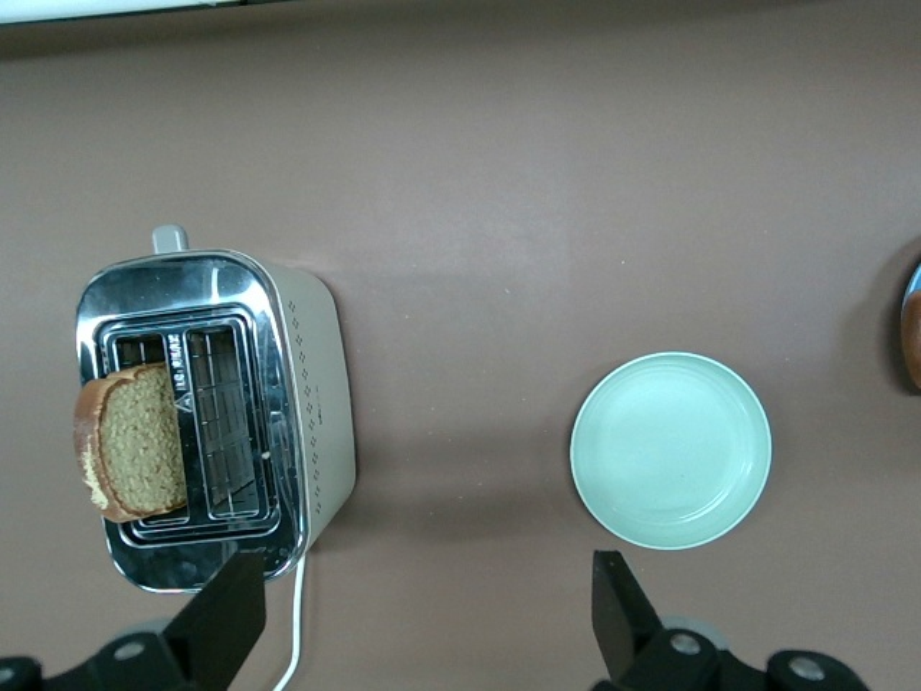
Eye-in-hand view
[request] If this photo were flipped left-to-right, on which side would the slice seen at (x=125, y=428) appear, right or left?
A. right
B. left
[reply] A. right
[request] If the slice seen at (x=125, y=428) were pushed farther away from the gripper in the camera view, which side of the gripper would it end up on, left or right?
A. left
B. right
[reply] A. left
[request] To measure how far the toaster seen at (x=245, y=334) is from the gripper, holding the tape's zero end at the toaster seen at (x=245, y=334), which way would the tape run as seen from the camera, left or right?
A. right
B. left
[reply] A. right
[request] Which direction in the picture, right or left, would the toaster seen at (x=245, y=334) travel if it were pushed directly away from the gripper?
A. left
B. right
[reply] A. left
